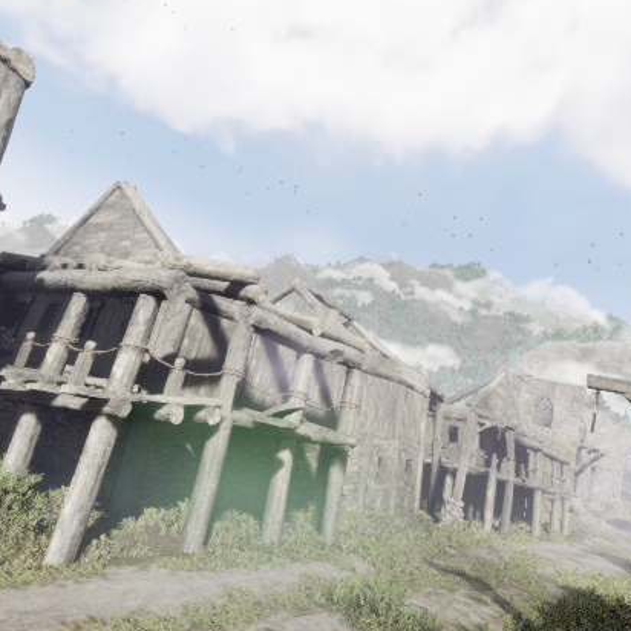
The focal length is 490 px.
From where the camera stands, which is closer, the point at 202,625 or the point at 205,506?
the point at 202,625

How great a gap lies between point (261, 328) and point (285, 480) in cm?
353

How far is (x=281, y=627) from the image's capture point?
6.93 meters

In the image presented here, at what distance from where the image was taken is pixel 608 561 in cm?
2446

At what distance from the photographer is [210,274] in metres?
9.81

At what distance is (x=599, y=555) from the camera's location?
2616 centimetres

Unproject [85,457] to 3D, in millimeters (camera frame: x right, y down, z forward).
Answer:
(-3655, 2227, 7746)

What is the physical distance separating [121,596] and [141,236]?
9.73 metres

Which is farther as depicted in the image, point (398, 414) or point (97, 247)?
point (398, 414)

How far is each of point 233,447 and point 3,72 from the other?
982 centimetres

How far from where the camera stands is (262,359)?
13894mm

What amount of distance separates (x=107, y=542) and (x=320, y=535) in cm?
594

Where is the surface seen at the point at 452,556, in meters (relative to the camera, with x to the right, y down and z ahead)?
(3.81, 6.73, 14.03)

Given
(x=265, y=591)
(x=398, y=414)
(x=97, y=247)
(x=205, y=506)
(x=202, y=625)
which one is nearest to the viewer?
(x=202, y=625)

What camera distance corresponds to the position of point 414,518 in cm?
2030

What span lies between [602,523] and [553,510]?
16.3 m

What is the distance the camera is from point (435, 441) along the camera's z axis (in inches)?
940

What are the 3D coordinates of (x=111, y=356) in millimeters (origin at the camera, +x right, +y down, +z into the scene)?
(-5268, 1025, 12513)

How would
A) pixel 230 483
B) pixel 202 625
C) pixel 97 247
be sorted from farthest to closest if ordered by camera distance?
pixel 97 247 > pixel 230 483 > pixel 202 625

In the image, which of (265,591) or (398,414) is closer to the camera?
(265,591)

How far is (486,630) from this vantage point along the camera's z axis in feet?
27.2

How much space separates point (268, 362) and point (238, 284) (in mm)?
4037

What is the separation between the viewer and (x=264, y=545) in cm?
1071
